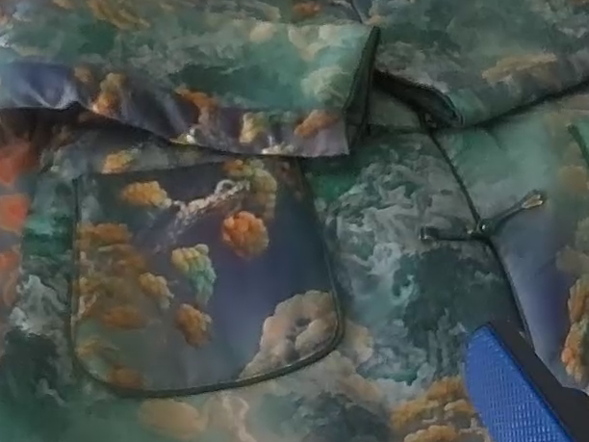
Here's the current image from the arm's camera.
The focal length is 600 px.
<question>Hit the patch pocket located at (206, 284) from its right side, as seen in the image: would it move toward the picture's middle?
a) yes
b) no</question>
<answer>b</answer>
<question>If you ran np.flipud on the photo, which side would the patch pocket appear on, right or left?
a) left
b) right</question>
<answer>a</answer>
